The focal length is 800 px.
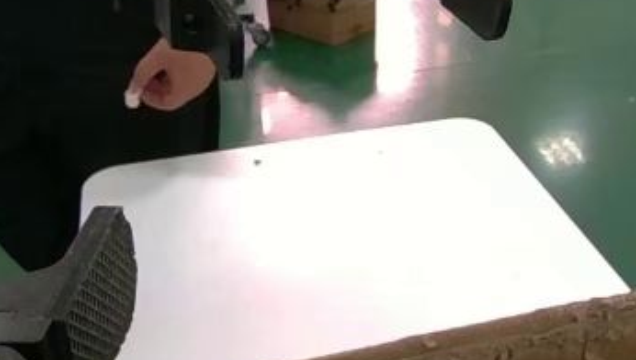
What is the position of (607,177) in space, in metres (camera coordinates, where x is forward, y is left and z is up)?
(2.100, -0.764, 0.007)

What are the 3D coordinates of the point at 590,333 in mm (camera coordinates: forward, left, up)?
(426, -147, -83)

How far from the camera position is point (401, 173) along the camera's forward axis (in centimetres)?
100.8

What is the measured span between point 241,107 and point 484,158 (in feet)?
5.07

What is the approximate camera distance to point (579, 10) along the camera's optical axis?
300.7 centimetres

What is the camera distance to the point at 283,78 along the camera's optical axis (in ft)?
8.70

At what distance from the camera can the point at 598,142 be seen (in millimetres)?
2238

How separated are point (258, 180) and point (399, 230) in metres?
0.20

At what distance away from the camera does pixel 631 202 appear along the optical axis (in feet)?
6.58

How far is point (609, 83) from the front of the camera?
252.2cm

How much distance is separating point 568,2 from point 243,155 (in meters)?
2.38

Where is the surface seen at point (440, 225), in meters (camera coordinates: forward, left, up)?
(0.917, -0.140, -0.052)

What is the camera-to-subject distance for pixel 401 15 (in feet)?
9.99

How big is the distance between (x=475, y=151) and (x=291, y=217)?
0.898 ft

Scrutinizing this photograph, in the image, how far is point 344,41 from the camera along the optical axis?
288.9 centimetres

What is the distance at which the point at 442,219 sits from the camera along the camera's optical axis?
92.6cm

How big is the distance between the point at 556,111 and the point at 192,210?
1693 mm

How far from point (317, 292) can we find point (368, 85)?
1809 millimetres
